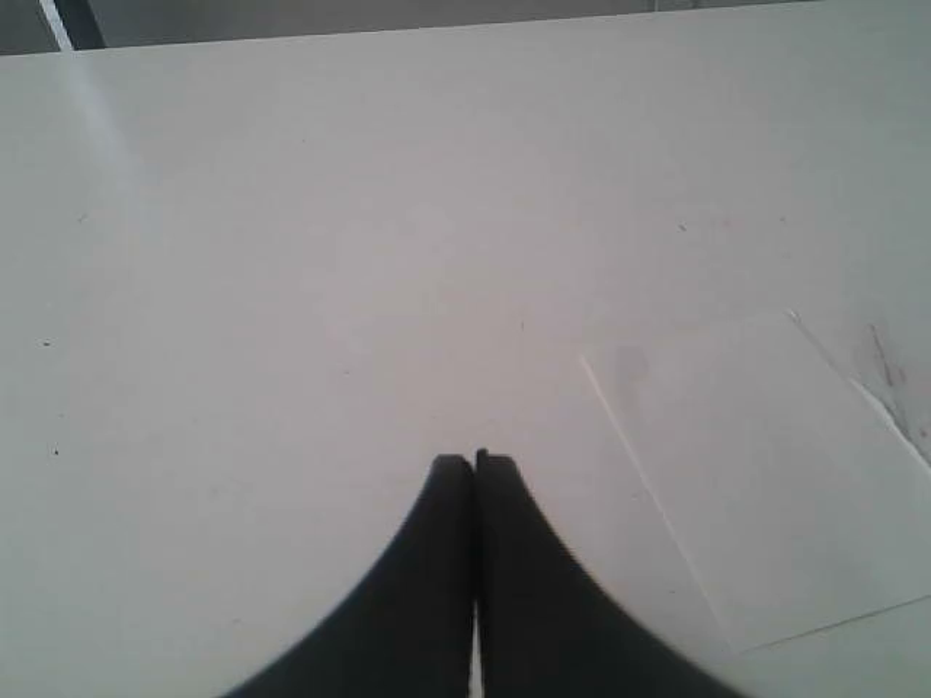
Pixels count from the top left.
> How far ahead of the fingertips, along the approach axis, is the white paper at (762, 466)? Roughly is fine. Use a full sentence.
The axial distance from the jaws to the white paper at (762, 466) is 139 mm.
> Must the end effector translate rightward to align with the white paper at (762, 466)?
Yes
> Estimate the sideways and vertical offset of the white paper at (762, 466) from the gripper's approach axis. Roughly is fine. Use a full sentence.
The alignment correction needed for the white paper at (762, 466) in the gripper frame is 113 mm to the right and 80 mm down.
